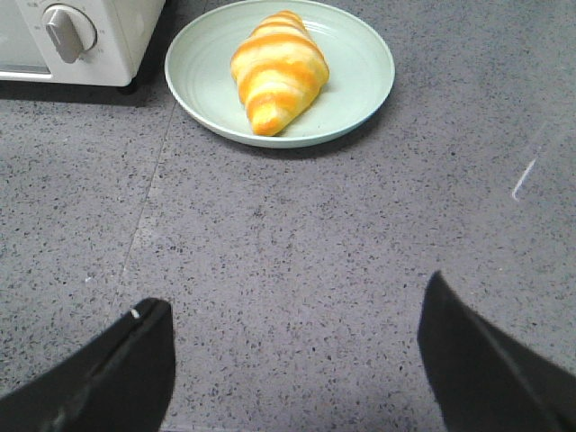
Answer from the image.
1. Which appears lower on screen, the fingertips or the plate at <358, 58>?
The fingertips.
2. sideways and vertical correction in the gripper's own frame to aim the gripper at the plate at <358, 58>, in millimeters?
Right 63 mm, up 54 mm.
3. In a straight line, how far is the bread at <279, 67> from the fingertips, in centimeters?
Approximately 27.6 cm.
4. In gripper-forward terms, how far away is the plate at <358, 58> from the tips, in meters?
Approximately 0.341 m.
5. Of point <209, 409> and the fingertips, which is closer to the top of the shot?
The fingertips.
